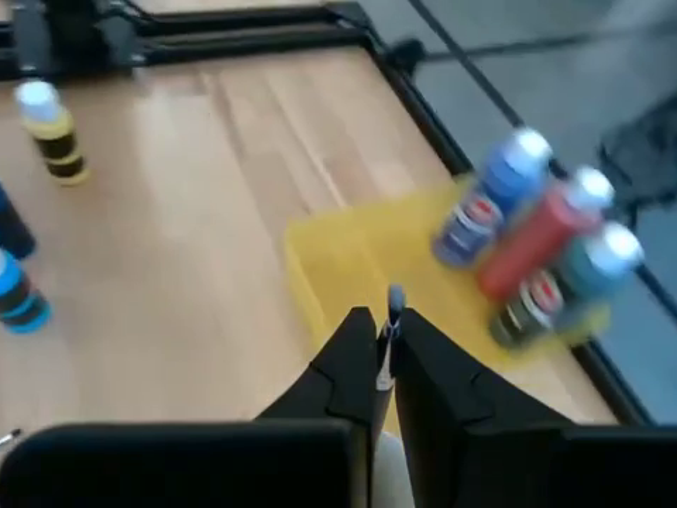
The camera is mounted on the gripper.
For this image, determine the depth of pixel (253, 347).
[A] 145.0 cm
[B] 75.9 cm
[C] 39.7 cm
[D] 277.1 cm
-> C
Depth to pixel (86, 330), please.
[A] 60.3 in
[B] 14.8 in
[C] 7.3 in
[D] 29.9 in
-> B
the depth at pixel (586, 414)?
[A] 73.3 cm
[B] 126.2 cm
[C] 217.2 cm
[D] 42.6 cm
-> D
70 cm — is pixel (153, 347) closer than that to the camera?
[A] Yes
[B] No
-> A
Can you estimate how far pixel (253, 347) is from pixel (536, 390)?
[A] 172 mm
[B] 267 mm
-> B
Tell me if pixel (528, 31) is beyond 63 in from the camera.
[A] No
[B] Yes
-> B
